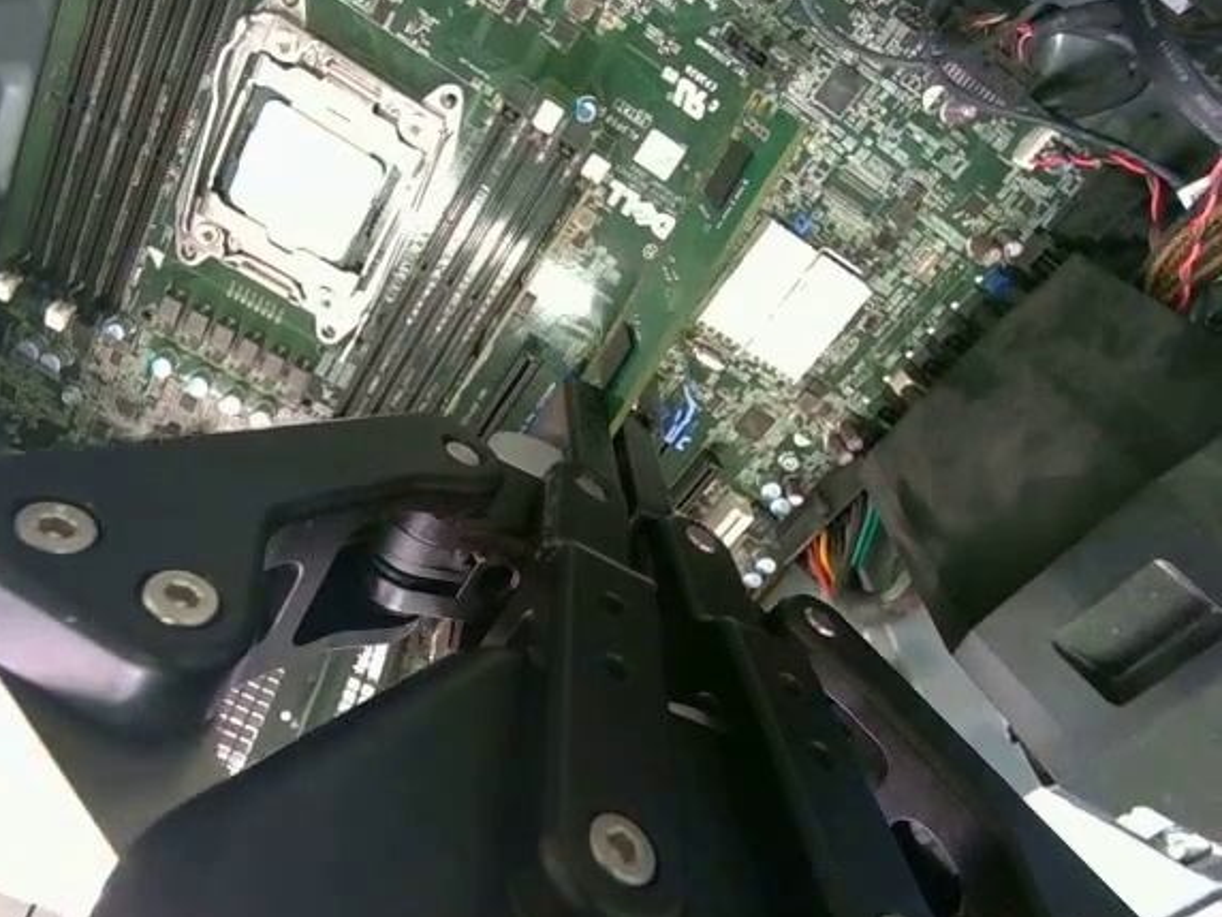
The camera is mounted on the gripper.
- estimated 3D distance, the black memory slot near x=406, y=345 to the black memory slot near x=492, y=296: 3.7 centimetres
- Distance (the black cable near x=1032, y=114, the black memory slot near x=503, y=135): 16.4 centimetres
